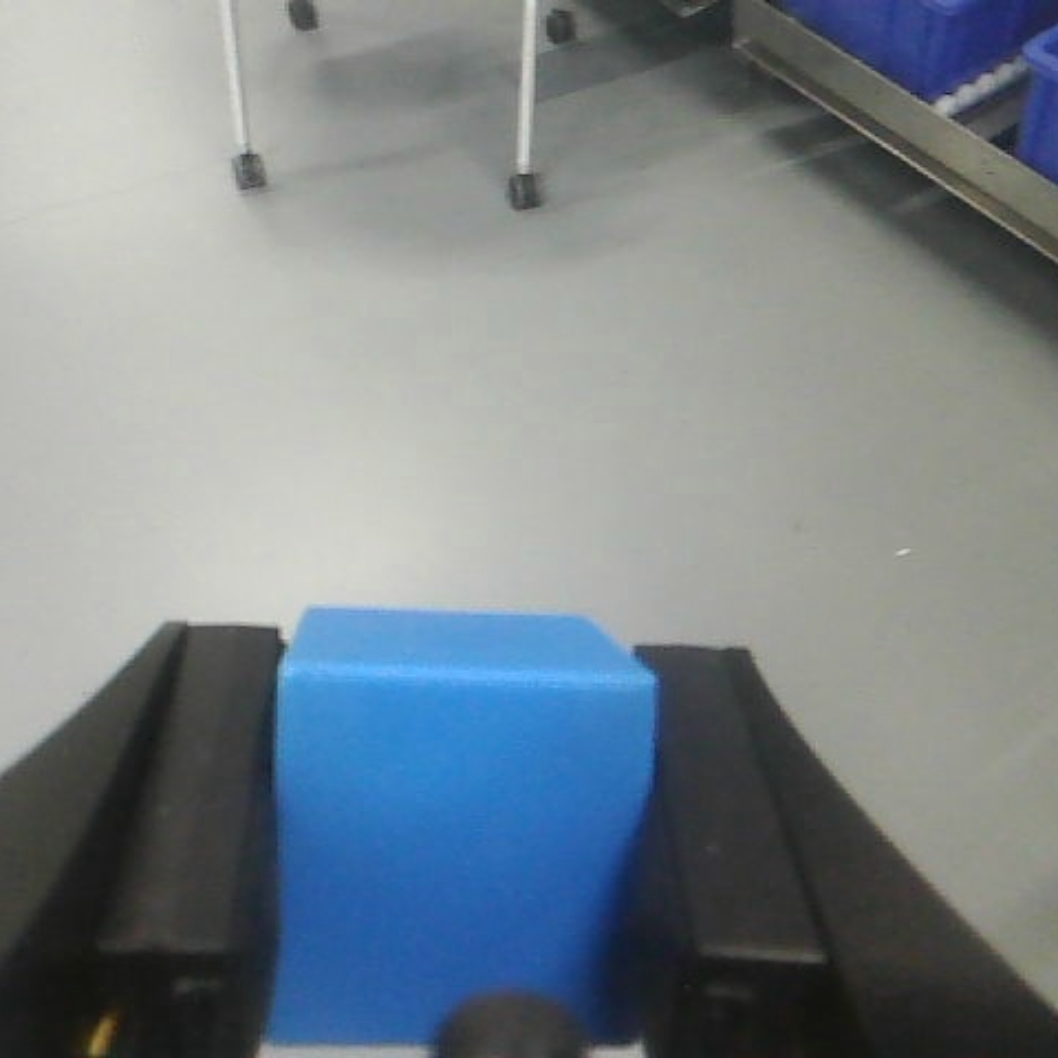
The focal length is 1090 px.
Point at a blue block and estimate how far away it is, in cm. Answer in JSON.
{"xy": [463, 754], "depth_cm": 9.3}
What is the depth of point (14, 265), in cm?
163.0
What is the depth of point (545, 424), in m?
1.29
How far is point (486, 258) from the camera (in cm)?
134.0
